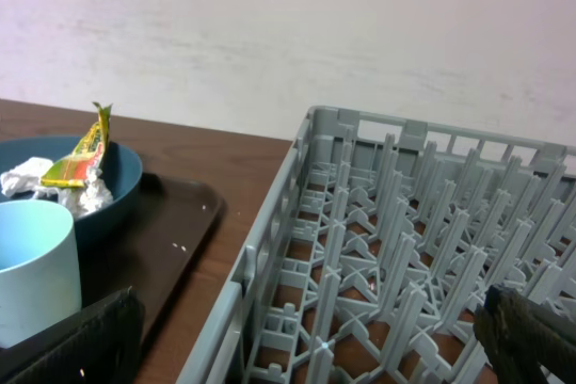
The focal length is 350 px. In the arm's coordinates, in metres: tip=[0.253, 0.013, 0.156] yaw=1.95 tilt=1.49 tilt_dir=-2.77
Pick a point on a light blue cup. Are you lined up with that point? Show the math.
Light blue cup: at (1, 251)
Going straight down, the gripper lands: below the picture
Offset right in the picture ≈ -0.213 m
Offset up in the picture ≈ 0.130 m
Picture right, in the arm's axes = (cos(yaw), sin(yaw)) = (cos(1.95), sin(1.95)) = (-0.370, 0.929)
Picture up, in the arm's axes = (-sin(yaw), cos(yaw)) = (-0.929, -0.370)
Move = offset right · picture right + offset up · picture up = -0.213 · (-0.370, 0.929) + 0.130 · (-0.929, -0.370) = (-0.042, -0.246) m
Goal = tip + move = (0.253, 0.013) + (-0.042, -0.246) = (0.211, -0.233) m
Length of the move = √((-0.042)² + (-0.246)²) = 0.250 m
Lined up (within 0.02 m)? 0.250 ≥ 0.02, so no
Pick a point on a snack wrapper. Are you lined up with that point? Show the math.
Snack wrapper: at (67, 174)
Going straight down, the gripper lands: below the picture
Offset right in the picture ≈ -0.243 m
Offset up in the picture ≈ 0.259 m
Picture right, in the arm's axes = (cos(yaw), sin(yaw)) = (cos(1.95), sin(1.95)) = (-0.370, 0.929)
Picture up, in the arm's axes = (-sin(yaw), cos(yaw)) = (-0.929, -0.370)
Move = offset right · picture right + offset up · picture up = -0.243 · (-0.370, 0.929) + 0.259 · (-0.929, -0.370) = (-0.151, -0.322) m
Goal = tip + move = (0.253, 0.013) + (-0.151, -0.322) = (0.102, -0.309) m
Length of the move = √((-0.151)² + (-0.322)²) = 0.356 m
Lined up (within 0.02 m)? 0.356 ≥ 0.02, so no
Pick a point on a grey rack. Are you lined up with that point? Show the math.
Grey rack: at (463, 211)
Going straight down, the gripper lands: below the picture
Offset right in the picture ≈ 0.143 m
Offset up in the picture ≈ 0.187 m
Picture right, in the arm's axes = (cos(yaw), sin(yaw)) = (cos(1.95), sin(1.95)) = (-0.370, 0.929)
Picture up, in the arm's axes = (-sin(yaw), cos(yaw)) = (-0.929, -0.370)
Move = offset right · picture right + offset up · picture up = 0.143 · (-0.370, 0.929) + 0.187 · (-0.929, -0.370) = (-0.227, 0.064) m
Goal = tip + move = (0.253, 0.013) + (-0.227, 0.064) = (0.026, 0.077) m
Length of the move = √((-0.227)² + 0.064²) = 0.236 m
Lined up (within 0.02 m)? 0.236 ≥ 0.02, so no
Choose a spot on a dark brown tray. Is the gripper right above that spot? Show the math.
Dark brown tray: at (143, 255)
Going straight down, the gripper lands: below the picture
Offset right in the picture ≈ -0.144 m
Offset up in the picture ≈ 0.197 m
Picture right, in the arm's axes = (cos(yaw), sin(yaw)) = (cos(1.95), sin(1.95)) = (-0.370, 0.929)
Picture up, in the arm's axes = (-sin(yaw), cos(yaw)) = (-0.929, -0.370)
Move = offset right · picture right + offset up · picture up = -0.144 · (-0.370, 0.929) + 0.197 · (-0.929, -0.370) = (-0.130, -0.207) m
Goal = tip + move = (0.253, 0.013) + (-0.130, -0.207) = (0.123, -0.194) m
Length of the move = √((-0.130)² + (-0.207)²) = 0.244 m
Lined up (within 0.02 m)? 0.244 ≥ 0.02, so no
